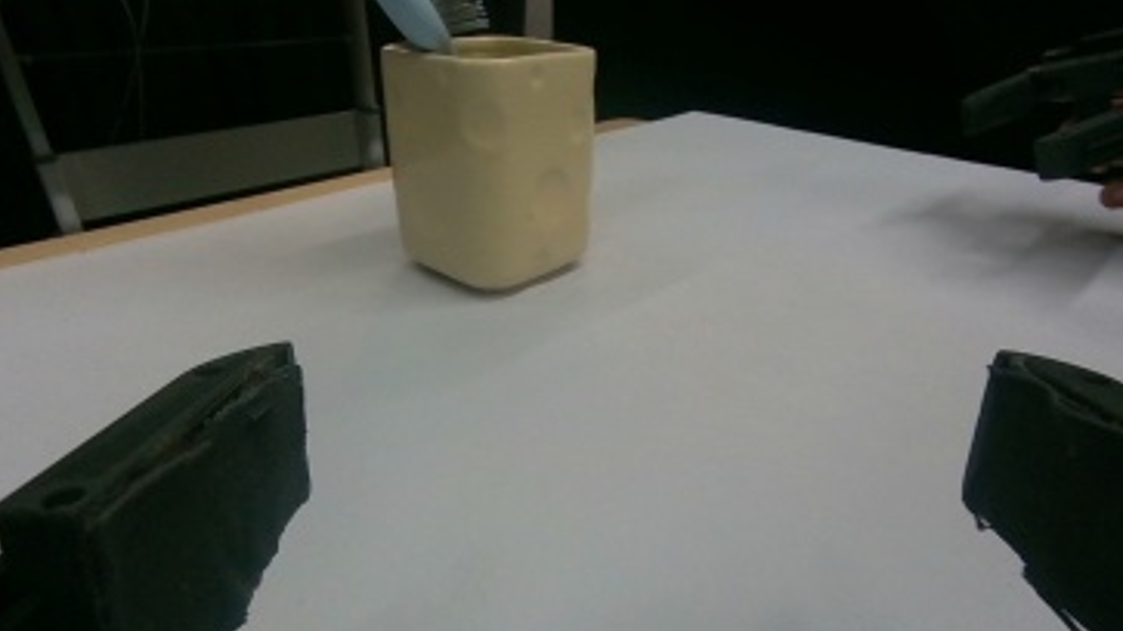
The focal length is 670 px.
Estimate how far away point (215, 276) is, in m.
0.360
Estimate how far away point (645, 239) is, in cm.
41.5
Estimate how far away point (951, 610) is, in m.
0.181
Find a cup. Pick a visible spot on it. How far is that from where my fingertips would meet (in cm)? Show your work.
Where the fingertips would meet: pixel (632, 358), depth: about 11.2 cm
Cup: pixel (490, 159), depth: about 30.4 cm
Ahead = object depth - fingertip depth = 30.4 - 11.2 = 19.2 cm
Right of the fingertips: about -4.7 cm
Down from the fingertips: about -8.7 cm
Distance = sqrt(ahead^2 + right^2 + down^2) = sqrt(19.2^2 + (-4.7)^2 + (-8.7)^2) = 21.6 cm
